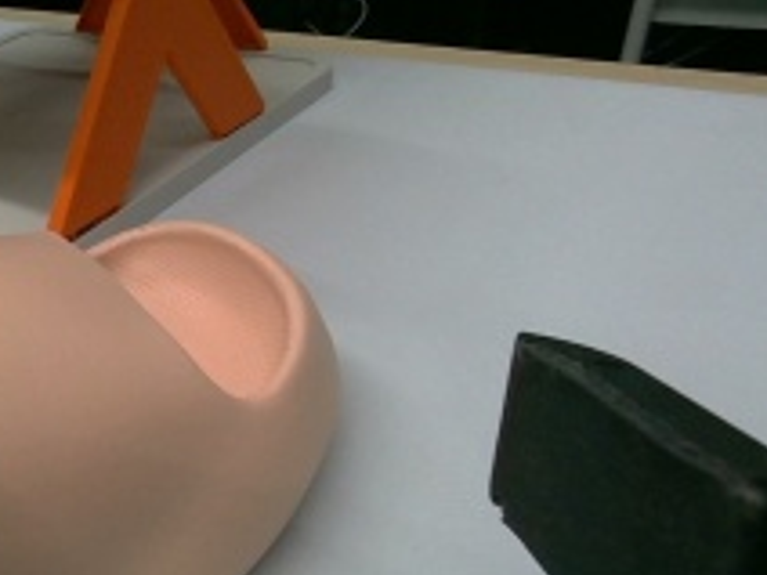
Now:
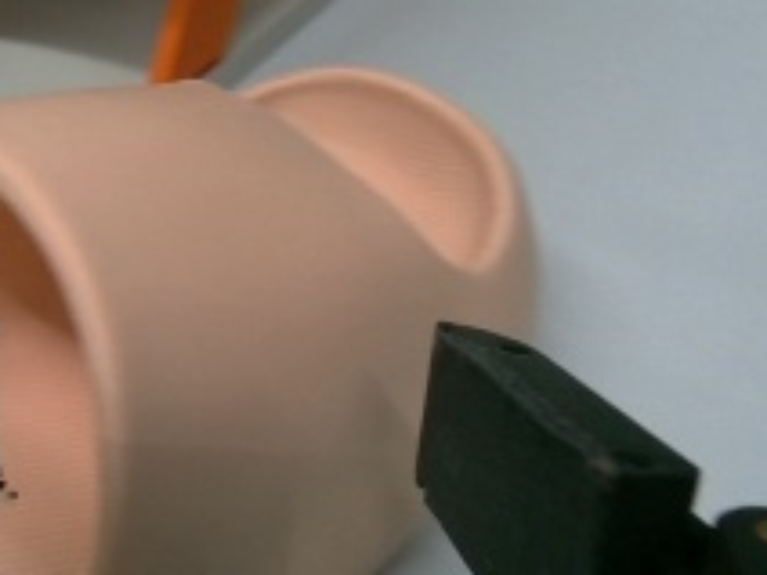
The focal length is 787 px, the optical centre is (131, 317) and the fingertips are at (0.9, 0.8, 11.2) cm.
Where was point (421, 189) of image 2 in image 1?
[245, 328]
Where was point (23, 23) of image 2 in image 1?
out of view
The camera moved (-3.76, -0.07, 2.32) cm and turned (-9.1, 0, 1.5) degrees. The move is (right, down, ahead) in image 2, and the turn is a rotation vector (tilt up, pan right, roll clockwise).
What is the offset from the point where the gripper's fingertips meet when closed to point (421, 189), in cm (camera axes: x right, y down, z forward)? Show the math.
Match in image 1: (245, 328)
Lens distortion: small
Corrected for the turn = (245, 328) rotated by (9.1, 0, -1.5) degrees = (245, 199)
Parallax in x = 245 − 421 = -176 px
Pixels from centre = 245 − 131 = 114 px
Depth = (focal length × move right − pixels from centre × move ahead) ÷ parallax = (787 × (-3.76) − 114 × 2.32) ÷ (-176) = (-2959.12 − 264.48) ÷ (-176) = -3223.6 ÷ (-176) = 18.3 cm
Right of the camera = (x − centre x) × depth ÷ focal length = (421 − 131) × 18.3 ÷ 787 = 6.7 cm
Down from the camera = (y − centre y) × depth ÷ focal length = (189 − 317) × 18.3 ÷ 787 = -3.0 cm
From the fingertips = (right, down, depth) − fingertips = (6.7, -3.0, 18.3) − (0.9, 0.8, 11.2) = (5.8, -3.8, 7.1) cm
If I closed now, would that point be between the fingertips? no
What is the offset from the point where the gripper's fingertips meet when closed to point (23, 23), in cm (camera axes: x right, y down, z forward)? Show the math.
Match in image 1: out of view, so can't triangulate
Depth by eye ≈ 32.3 cm
Right of the camera = (x − centre x) × depth ÷ focal length = (23 − 131) × 32.3 ÷ 787 = -4.4 cm
Down from the camera = (y − centre y) × depth ÷ focal length = (23 − 317) × 32.3 ÷ 787 = -12.1 cm
From the fingertips = (right, down, depth) − fingertips = (-4.4, -12.1, 32.3) − (0.9, 0.8, 11.2) = (-5.3, -12.9, 21.1) cm
If I closed now, would that point be between the fingertips? no
